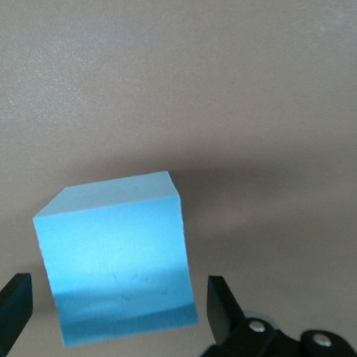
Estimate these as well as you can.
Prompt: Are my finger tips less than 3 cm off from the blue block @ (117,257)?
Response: No.

